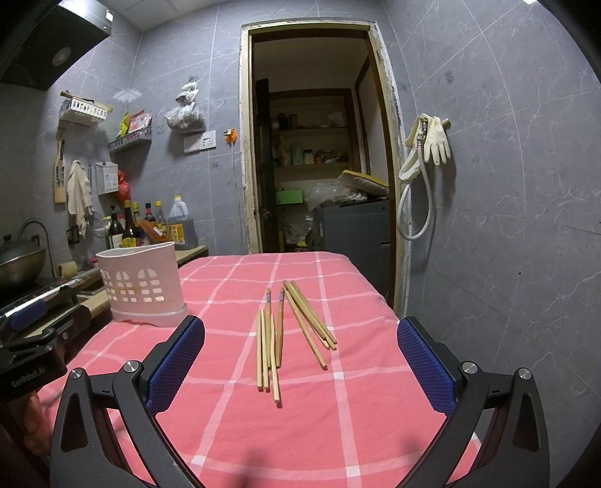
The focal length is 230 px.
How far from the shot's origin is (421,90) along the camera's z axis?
780 mm

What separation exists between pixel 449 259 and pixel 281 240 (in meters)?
1.551

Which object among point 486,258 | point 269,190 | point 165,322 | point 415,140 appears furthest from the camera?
point 269,190

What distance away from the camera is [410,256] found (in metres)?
1.040

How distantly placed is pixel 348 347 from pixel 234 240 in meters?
0.897

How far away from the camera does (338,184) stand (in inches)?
58.17

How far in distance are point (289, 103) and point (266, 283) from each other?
7.471ft

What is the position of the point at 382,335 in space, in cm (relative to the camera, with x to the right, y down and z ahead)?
(10.7, 10.7, 26.5)

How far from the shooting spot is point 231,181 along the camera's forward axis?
1.000m

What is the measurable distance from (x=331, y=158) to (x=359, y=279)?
201.3cm

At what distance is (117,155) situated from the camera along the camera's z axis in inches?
36.00

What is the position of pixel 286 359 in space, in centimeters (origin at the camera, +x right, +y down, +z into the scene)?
(-1.3, 12.2, 23.9)

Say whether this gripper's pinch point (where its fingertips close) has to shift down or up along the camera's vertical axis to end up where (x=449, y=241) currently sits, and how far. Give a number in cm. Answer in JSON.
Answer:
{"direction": "up", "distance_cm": 7.5}

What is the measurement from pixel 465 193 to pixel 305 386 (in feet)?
2.724

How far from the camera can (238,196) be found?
1015 millimetres

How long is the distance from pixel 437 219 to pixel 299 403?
987mm

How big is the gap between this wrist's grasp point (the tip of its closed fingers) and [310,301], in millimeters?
276

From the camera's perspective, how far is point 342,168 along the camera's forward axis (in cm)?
222.7

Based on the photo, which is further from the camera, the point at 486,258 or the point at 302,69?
the point at 302,69

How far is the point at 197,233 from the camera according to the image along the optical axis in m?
1.045

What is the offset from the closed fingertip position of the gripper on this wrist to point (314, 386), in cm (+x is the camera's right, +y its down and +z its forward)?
(1.4, 9.2, 6.3)

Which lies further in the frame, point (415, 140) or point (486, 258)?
point (415, 140)

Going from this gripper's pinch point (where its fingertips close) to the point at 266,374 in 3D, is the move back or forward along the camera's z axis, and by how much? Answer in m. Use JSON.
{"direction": "forward", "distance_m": 0.080}

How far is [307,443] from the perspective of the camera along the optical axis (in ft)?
0.427

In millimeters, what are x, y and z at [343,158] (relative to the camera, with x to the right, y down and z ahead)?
(464, -943, 2190)

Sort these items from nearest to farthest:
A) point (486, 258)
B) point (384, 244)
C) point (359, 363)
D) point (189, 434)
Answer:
1. point (189, 434)
2. point (359, 363)
3. point (486, 258)
4. point (384, 244)

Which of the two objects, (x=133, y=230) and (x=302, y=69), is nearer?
(x=133, y=230)
